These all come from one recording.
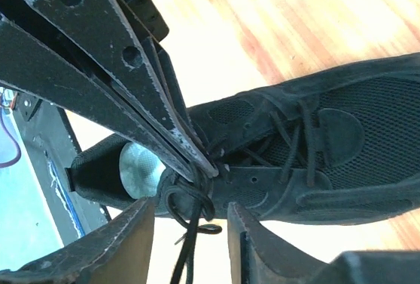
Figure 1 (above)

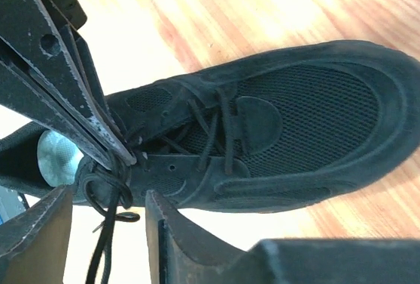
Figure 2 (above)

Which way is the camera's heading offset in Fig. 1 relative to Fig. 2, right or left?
left
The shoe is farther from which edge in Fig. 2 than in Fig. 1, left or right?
right
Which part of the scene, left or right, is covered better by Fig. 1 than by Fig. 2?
left
